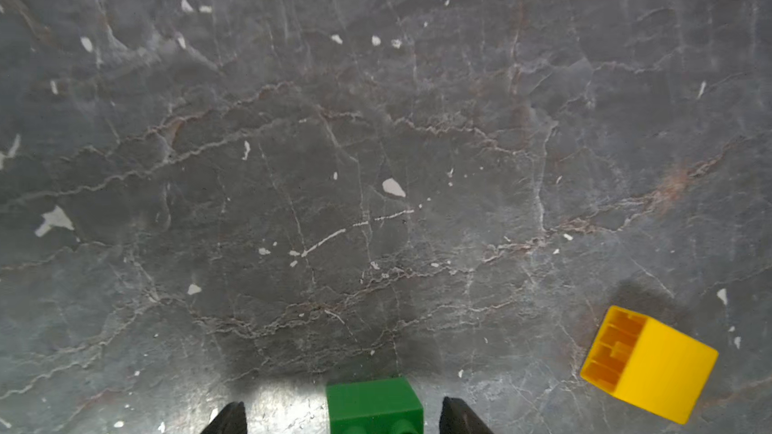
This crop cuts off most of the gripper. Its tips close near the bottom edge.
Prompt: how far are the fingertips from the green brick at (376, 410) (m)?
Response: roughly 0.011 m

